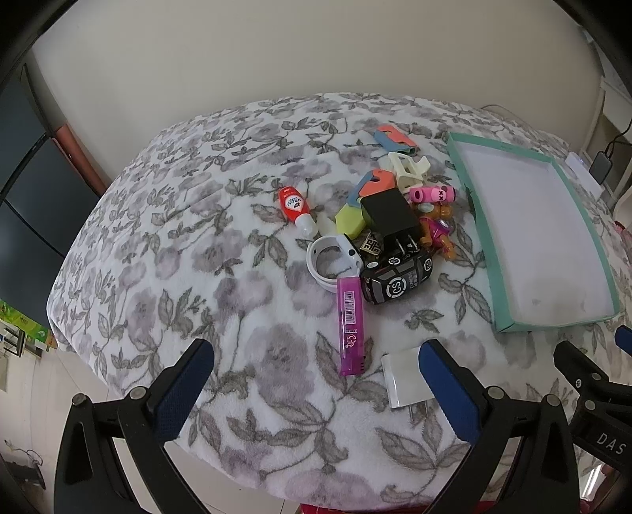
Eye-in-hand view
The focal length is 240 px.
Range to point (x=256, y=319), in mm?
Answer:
That's 223 millimetres.
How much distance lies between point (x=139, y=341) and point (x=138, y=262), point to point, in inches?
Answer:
Best guess: 5.1 inches.
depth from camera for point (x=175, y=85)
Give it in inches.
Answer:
Depth: 19.6 inches.
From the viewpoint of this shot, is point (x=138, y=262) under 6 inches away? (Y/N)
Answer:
N
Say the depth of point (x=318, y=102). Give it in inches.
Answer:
Around 17.4 inches.
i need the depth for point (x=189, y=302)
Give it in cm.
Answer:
The camera is 24.6 centimetres from point (x=189, y=302).
